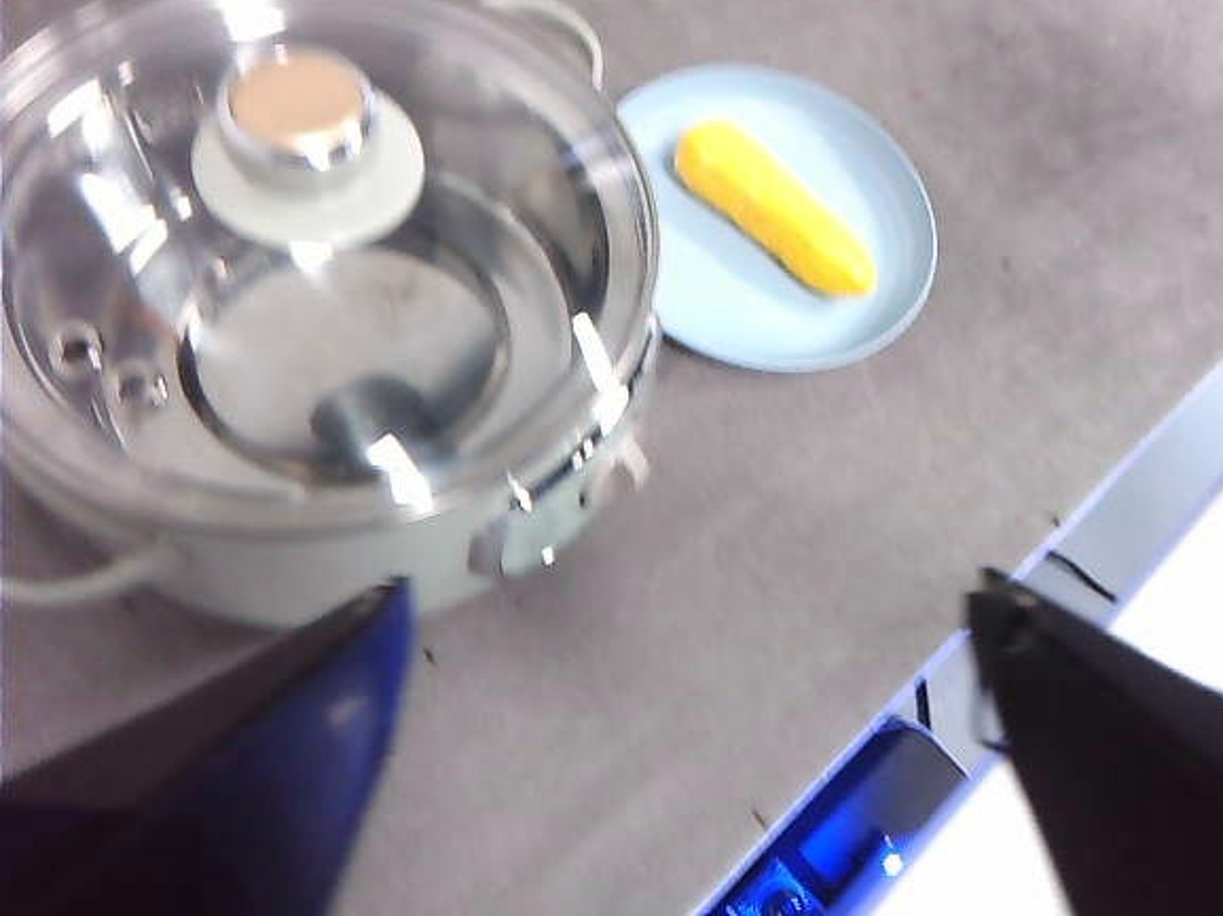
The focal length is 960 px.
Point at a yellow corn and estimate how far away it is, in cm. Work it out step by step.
Location: (773, 208)
Edge pixels: (684, 133), (871, 289)
Apparent size = √((871 - 684)² + (289 - 133)²) = 244 px
Physical size ≈ 13.3 cm
Depth = focal length · physical size / apparent size = 960 · 13.3 / 244 = 52.3 cm
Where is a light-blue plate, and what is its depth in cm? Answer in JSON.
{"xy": [879, 290], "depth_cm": 53.6}
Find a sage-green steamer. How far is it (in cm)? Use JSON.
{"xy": [257, 559], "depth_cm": 30.9}
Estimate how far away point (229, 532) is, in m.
0.29
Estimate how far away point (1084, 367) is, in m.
0.55
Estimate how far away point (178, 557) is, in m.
0.31
